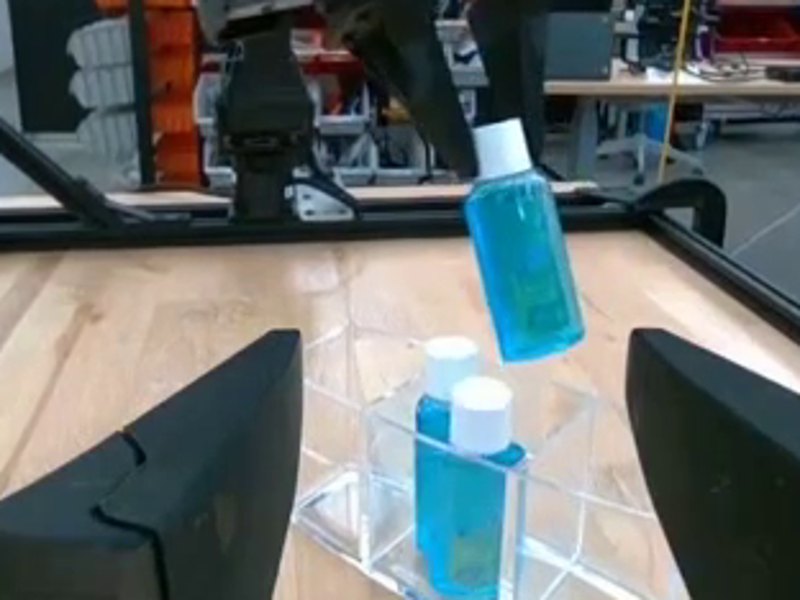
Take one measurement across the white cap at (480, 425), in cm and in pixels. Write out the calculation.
Actual size: about 2.9 cm
Edge pixels: (480, 378), (480, 455)
Apparent size = 455 - 378 = 77 px
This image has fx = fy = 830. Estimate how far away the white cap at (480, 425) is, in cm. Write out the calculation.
Distance = focal length * actual size / apparent size = 830 * 2.9 / 77 = 31.3 cm
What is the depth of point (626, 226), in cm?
80.3
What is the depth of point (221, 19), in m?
0.285
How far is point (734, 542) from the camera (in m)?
0.080
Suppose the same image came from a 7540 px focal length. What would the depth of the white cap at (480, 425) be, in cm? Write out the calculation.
Distance = focal length * actual size / apparent size = 7540 * 2.9 / 77 = 284.0 cm
